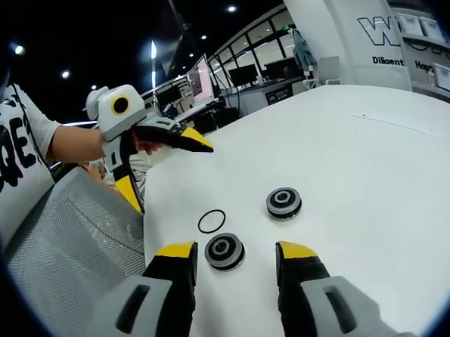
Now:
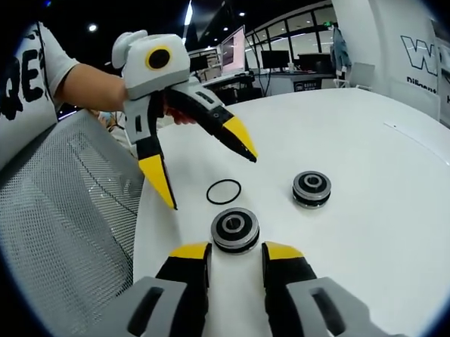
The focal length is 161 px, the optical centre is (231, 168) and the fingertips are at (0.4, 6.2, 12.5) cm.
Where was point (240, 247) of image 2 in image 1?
[229, 264]
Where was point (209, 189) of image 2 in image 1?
[200, 221]
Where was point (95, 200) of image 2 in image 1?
[102, 246]
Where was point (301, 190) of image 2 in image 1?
[273, 208]
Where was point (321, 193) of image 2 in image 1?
[292, 206]
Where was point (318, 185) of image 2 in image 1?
[287, 200]
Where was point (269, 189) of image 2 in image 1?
[248, 211]
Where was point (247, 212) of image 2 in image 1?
[231, 236]
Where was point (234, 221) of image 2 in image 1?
[222, 245]
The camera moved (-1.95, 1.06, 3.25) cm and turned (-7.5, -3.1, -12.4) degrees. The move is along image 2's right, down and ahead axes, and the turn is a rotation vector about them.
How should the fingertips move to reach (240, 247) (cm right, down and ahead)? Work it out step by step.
Match in image 1: (229, 264)
Lens distortion: too large to triangulate
Depth by eye ≈ 11.8 cm
Right of the camera ≈ 0.7 cm
Down from the camera ≈ 6.3 cm
From the fingertips = (right, down, depth) - fingertips = (0.7, 6.3, 11.8) - (0.4, 6.2, 12.5) = (0.3, 0.1, -0.7) cm
Is that point where the fingertips would close? yes
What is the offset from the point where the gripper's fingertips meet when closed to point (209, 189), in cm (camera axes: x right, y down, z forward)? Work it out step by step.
Match in image 1: (200, 221)
Lens distortion: small
Corrected for the turn = (200, 221) rotated by (7.5, 3.1, 12.4) degrees = (202, 192)
Parallax in x = 202 - 209 = -7 px, too small to triangulate
Depth by eye ≈ 20.4 cm
Right of the camera = (x - centre x) × depth / focal length = (209 - 231) × 20.4 / 161 = -2.8 cm
Down from the camera = (y - centre y) × depth / focal length = (189 - 168) × 20.4 / 161 = 2.7 cm
From the fingertips = (right, down, depth) - fingertips = (-2.8, 2.7, 20.4) - (0.4, 6.2, 12.5) = (-3.2, -3.5, 7.9) cm
Is that point where the fingertips would close? no
